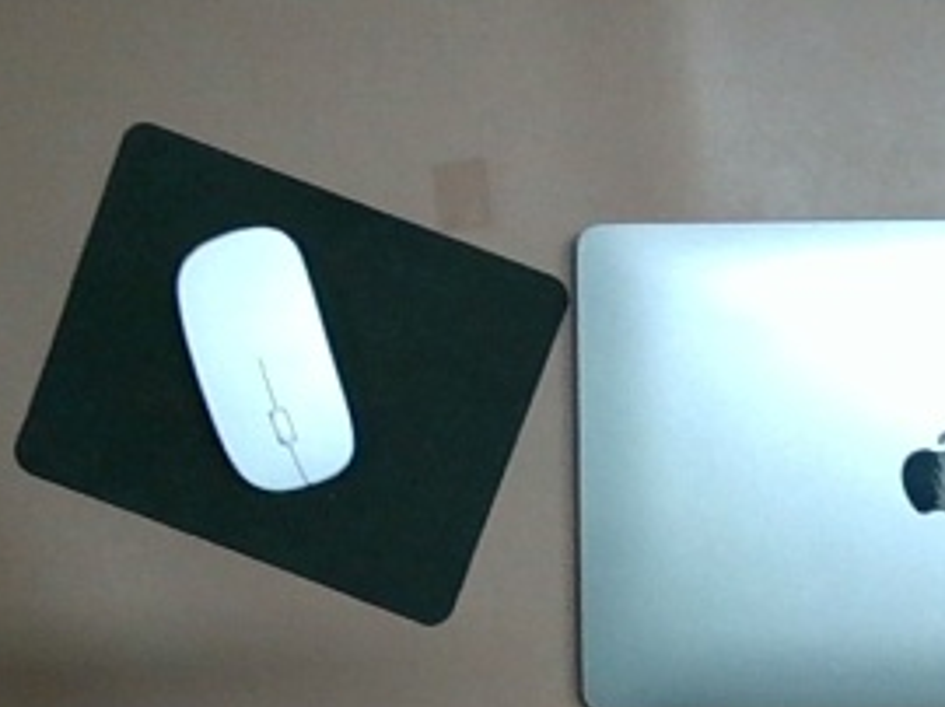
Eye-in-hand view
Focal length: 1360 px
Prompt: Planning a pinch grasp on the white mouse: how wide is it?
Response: 5.7cm, roughly.

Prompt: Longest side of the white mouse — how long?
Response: Probably 11.2cm.

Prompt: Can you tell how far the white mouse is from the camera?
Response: It's roughly 57.1cm from the lens.

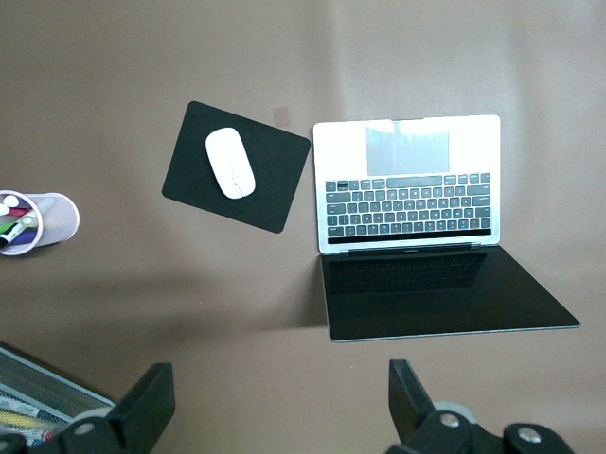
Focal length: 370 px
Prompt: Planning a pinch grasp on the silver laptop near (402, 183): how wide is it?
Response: 20.6cm, roughly.

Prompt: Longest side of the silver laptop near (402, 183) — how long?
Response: Probably 30.2cm.

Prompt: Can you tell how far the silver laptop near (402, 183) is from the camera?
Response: It's roughly 59.7cm from the lens.

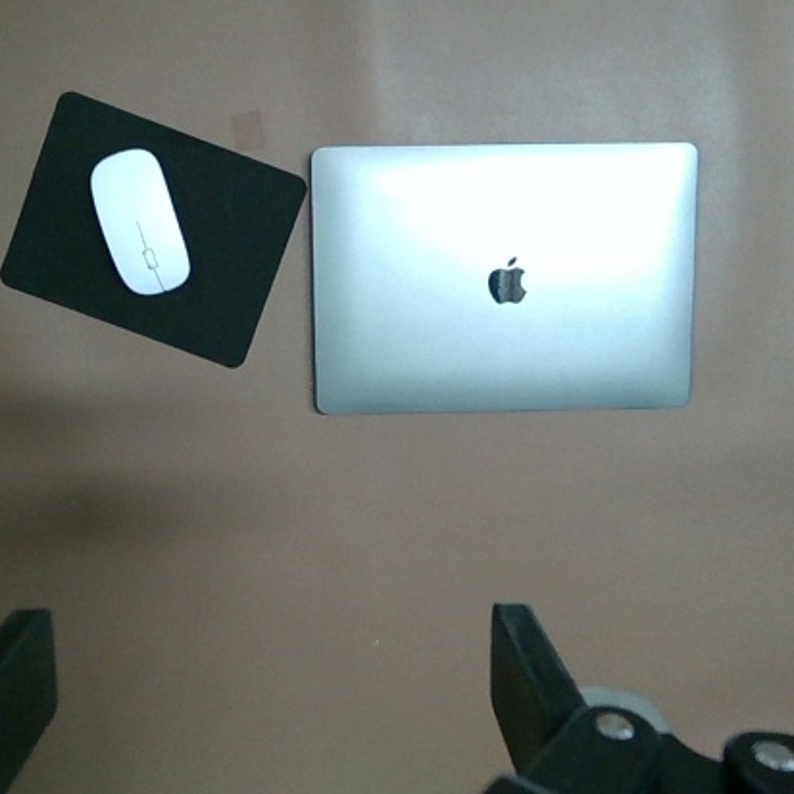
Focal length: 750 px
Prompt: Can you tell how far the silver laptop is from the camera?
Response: It's roughly 59.1cm from the lens.

